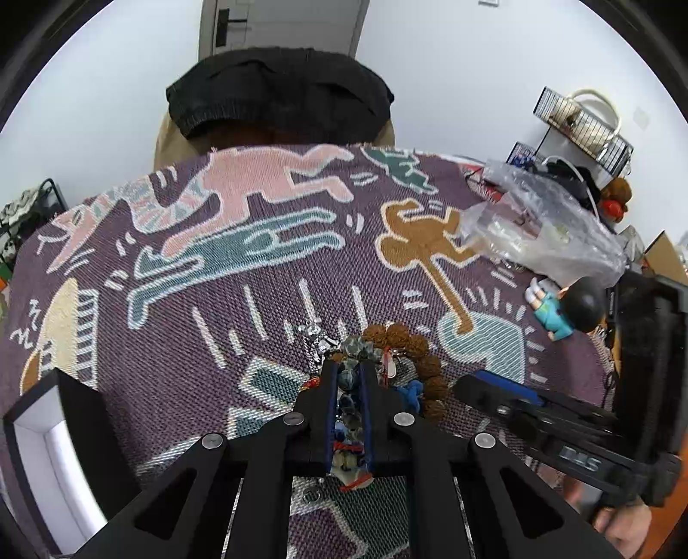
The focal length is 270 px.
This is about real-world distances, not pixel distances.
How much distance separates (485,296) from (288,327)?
21.0cm

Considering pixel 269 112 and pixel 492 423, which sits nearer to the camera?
pixel 492 423

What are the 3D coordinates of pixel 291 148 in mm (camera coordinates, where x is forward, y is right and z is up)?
(315, -76, 207)

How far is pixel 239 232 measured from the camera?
0.249 metres

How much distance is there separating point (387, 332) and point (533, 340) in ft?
0.626

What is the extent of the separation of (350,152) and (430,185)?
5.27 inches

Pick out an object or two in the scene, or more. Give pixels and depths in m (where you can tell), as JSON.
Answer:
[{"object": "grey bead bracelet", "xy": [350, 373]}, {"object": "clear plastic bag", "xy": [545, 228]}, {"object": "patterned purple cloth", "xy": [214, 344], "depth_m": 0.183}, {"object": "black garment", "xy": [280, 90], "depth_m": 0.391}]

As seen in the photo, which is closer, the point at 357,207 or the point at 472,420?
the point at 472,420

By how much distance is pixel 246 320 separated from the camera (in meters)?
0.199

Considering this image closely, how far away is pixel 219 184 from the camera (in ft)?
0.910

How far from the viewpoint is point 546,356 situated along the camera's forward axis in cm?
23.5

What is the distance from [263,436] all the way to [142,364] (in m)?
0.163

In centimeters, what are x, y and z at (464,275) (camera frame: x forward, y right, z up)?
(27.6, 13.2, 2.6)

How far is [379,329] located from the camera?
0.193 m

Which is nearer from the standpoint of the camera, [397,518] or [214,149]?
[397,518]

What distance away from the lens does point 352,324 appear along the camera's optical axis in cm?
21.6

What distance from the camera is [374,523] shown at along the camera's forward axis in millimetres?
131

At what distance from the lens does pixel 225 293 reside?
0.209 meters
